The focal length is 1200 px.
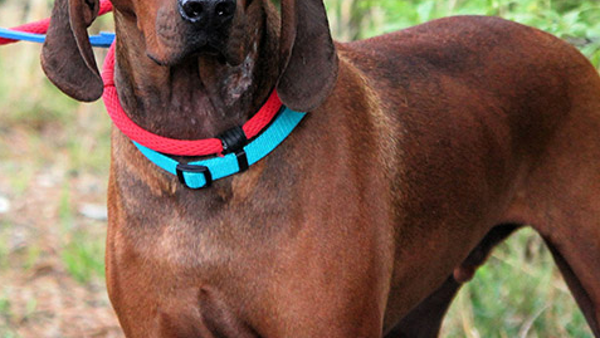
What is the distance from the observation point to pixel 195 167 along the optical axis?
9.46ft

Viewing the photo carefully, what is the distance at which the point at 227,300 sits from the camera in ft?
9.48

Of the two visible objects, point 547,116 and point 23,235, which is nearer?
point 547,116

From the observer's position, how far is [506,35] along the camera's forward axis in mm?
3764

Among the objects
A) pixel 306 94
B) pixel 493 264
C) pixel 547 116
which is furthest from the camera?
pixel 493 264

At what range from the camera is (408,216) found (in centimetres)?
322

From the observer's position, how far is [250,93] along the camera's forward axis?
2925 mm

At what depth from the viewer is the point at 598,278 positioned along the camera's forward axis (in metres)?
3.73

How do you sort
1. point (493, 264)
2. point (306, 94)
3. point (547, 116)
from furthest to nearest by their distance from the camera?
1. point (493, 264)
2. point (547, 116)
3. point (306, 94)

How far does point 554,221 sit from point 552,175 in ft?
0.47

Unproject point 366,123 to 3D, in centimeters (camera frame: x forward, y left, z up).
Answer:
(312, -17, 12)

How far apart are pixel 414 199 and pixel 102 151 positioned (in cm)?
454

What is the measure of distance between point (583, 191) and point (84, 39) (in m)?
1.66

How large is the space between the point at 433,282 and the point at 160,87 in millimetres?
1081

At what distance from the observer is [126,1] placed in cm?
278

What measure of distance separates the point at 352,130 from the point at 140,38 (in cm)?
59

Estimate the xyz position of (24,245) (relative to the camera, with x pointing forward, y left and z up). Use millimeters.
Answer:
(6206, 1426, -397)

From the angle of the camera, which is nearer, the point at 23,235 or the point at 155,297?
the point at 155,297

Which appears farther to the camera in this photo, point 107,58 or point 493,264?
point 493,264

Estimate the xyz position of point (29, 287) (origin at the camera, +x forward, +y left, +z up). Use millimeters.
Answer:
(5747, 1295, -566)

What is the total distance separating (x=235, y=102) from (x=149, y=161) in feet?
0.87

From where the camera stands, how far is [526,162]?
367 cm

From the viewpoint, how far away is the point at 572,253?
3716mm
